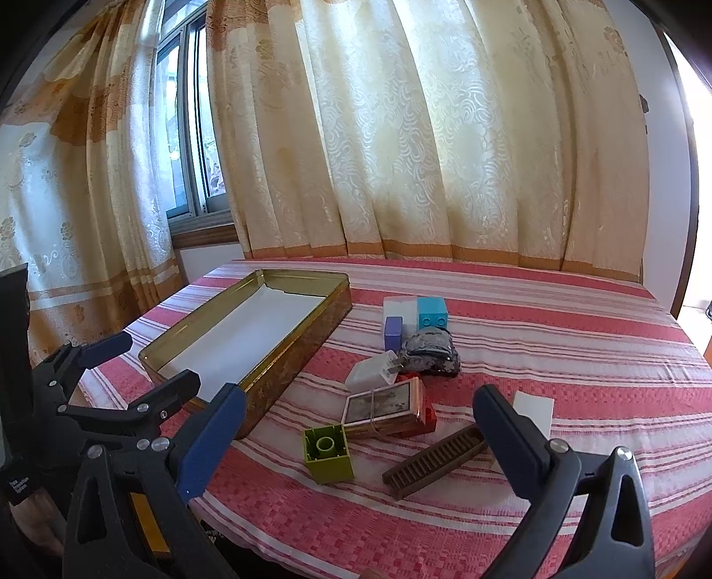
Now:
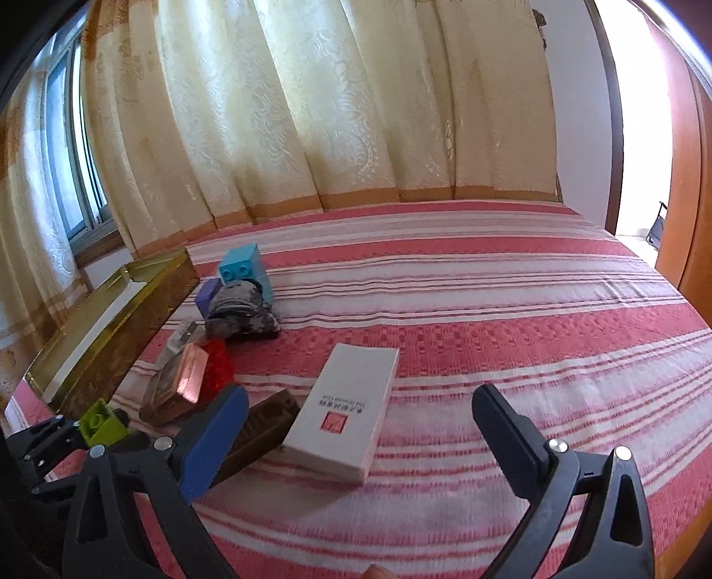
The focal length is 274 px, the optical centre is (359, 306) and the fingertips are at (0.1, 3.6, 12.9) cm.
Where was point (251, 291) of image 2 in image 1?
[450, 340]
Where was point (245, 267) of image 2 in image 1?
[443, 318]
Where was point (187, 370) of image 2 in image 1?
[418, 400]
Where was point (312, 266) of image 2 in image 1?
[464, 318]
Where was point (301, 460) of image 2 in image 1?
[492, 467]
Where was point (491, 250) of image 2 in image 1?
[593, 328]
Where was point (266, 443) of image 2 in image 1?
[470, 456]
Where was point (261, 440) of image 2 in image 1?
[470, 453]
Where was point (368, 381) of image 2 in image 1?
[538, 418]
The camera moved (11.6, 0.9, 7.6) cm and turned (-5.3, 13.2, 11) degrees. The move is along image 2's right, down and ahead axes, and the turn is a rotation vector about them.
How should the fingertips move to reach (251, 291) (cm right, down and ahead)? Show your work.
Match in image 1: (450, 340)
Lens distortion: too large to triangulate
Depth ≈ 20.5 cm
Right of the camera ≈ -8.5 cm
Down from the camera ≈ -1.2 cm
Offset = (right, down, depth) − fingertips = (-8.5, -1.2, 20.5) − (0.1, 3.6, 12.9) = (-8.6, -4.8, 7.6) cm
Would the fingertips close on that exact spot? no
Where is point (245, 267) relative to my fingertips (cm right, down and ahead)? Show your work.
Match in image 1: (443, 318)
Lens distortion: too large to triangulate
Depth ≈ 21.6 cm
Right of the camera ≈ -9.7 cm
Down from the camera ≈ -3.4 cm
Offset = (right, down, depth) − fingertips = (-9.7, -3.4, 21.6) − (0.1, 3.6, 12.9) = (-9.8, -7.0, 8.7) cm
Would the fingertips close on that exact spot? no
